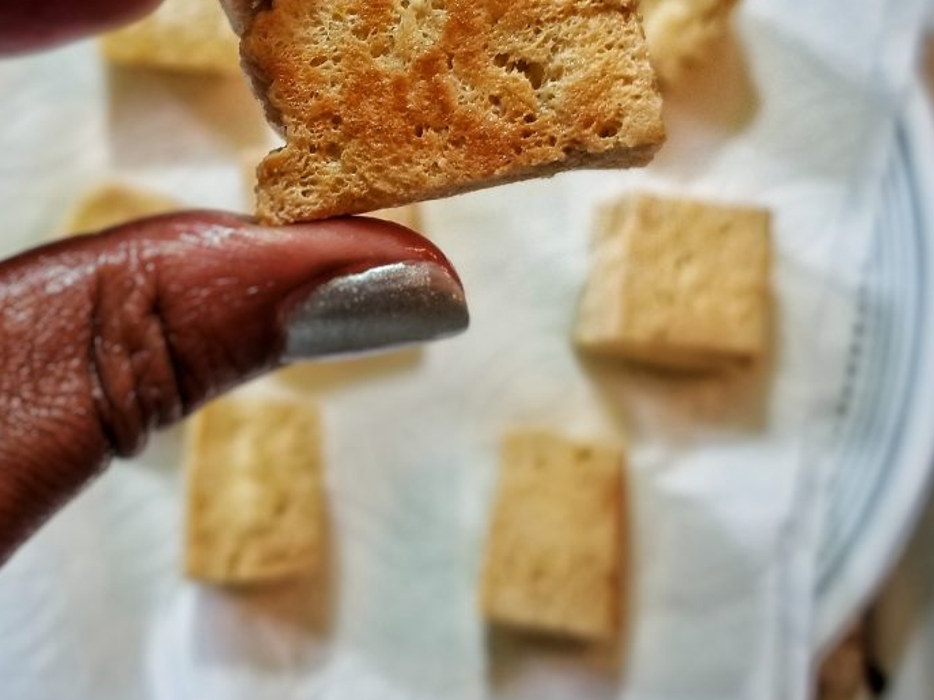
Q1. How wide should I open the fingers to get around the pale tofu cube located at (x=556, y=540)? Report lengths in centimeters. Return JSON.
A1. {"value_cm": 1.7}

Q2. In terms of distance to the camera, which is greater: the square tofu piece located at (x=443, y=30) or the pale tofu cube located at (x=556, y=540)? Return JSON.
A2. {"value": "pale tofu cube"}

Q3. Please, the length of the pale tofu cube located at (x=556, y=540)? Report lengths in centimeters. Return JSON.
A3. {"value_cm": 2.5}

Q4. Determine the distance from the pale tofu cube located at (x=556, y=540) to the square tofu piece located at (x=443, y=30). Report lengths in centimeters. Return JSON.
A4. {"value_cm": 8.9}

